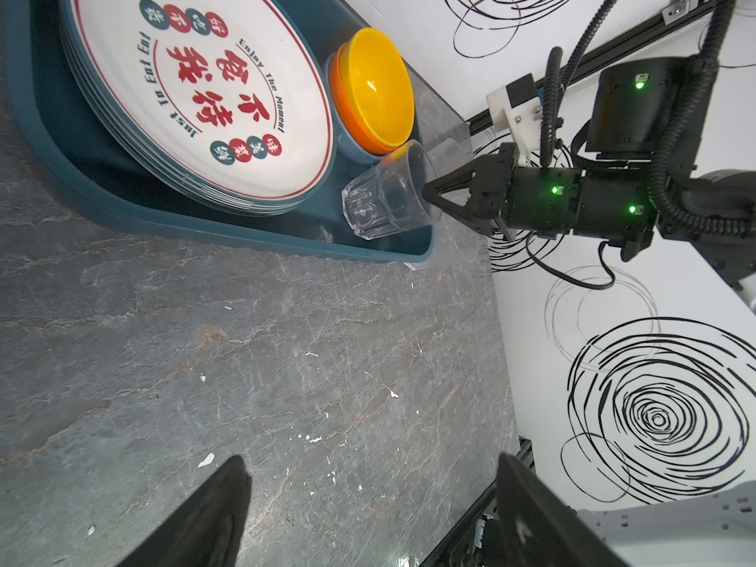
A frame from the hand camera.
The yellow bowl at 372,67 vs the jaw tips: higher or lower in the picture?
Higher
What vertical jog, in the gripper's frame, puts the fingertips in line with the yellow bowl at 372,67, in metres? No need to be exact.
Up by 0.13 metres
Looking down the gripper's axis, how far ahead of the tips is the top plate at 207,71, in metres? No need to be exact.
0.23 metres
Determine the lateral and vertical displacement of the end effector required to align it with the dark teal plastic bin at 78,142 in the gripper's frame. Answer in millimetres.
Left by 183 millimetres / up by 74 millimetres
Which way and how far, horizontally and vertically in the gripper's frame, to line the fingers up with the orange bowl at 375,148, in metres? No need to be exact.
Right by 0.01 metres / up by 0.06 metres
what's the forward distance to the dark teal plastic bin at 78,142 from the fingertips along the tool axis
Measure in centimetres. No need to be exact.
16 centimetres
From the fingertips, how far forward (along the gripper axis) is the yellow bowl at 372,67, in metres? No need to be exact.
0.37 metres
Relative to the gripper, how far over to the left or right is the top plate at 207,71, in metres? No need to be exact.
Left by 0.13 metres
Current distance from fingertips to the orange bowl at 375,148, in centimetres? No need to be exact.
33 centimetres
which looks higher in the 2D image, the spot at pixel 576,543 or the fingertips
The fingertips
